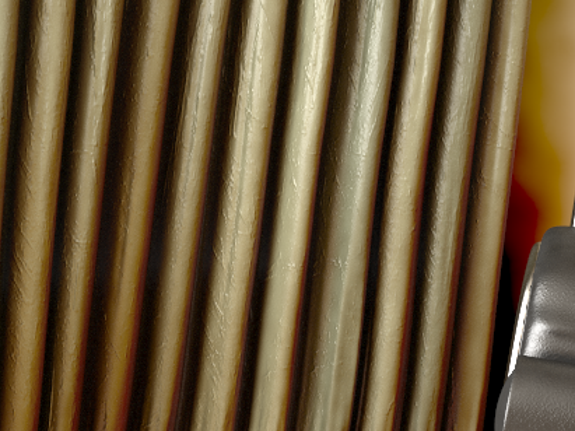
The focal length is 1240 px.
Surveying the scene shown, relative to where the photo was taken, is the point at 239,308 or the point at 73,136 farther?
the point at 239,308

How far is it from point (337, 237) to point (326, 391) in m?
0.28

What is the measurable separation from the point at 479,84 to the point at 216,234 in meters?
0.53

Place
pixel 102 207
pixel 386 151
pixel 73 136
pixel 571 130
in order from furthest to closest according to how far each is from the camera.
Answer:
pixel 571 130, pixel 386 151, pixel 102 207, pixel 73 136

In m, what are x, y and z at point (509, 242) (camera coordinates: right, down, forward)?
(0.45, 0.05, 2.53)

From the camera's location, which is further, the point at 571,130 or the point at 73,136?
the point at 571,130

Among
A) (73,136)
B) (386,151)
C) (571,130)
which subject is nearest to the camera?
(73,136)

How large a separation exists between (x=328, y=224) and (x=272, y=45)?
350 mm

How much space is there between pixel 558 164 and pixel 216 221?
75 cm

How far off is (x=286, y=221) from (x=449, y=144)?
1.08 feet

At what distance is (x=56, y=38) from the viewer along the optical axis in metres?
1.81

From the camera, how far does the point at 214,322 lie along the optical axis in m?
2.17

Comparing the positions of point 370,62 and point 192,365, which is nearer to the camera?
point 370,62

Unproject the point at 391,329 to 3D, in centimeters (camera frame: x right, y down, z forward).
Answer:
(18, 20, 223)

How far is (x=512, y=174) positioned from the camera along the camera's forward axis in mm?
2499

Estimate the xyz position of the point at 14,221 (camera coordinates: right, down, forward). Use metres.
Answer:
(-0.41, 0.01, 1.89)

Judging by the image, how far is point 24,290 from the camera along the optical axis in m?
1.91

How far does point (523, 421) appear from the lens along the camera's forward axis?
1344mm

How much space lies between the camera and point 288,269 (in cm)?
214

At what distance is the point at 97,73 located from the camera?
1.88 m

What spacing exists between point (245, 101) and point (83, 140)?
30 cm

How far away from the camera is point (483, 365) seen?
2.34 m

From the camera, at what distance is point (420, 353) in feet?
7.50
